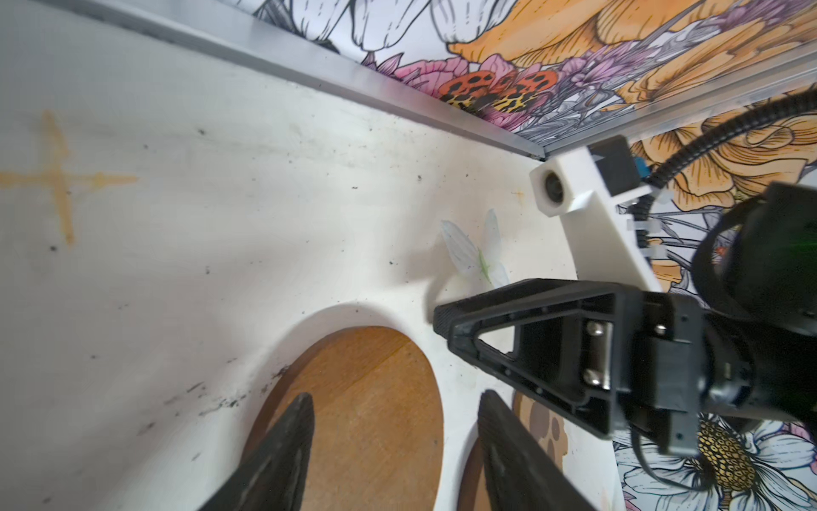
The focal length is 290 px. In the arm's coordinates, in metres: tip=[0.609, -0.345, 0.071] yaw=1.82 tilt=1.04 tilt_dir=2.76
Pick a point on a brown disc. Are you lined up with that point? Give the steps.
Brown disc: at (364, 373)
Spot straight below the gripper: (328, 397)
Gap right in the picture ≈ 0.019 m
Gap up in the picture ≈ 0.007 m
Picture right, in the arm's axes = (cos(yaw), sin(yaw)) = (cos(1.82), sin(1.82)) = (-0.247, 0.969)
Picture up, in the arm's axes = (-sin(yaw), cos(yaw)) = (-0.969, -0.247)
Move = gap right · picture right + gap up · picture up = 0.019 · (-0.247, 0.969) + 0.007 · (-0.969, -0.247) = (-0.011, 0.017) m
Goal = tip + move = (0.609, -0.345) + (-0.011, 0.017) = (0.598, -0.328) m
Distance to move = √((-0.011)² + 0.017²) = 0.02025 m
Lined up (within 0.02 m)? 0.02025 ≥ 0.02, so no
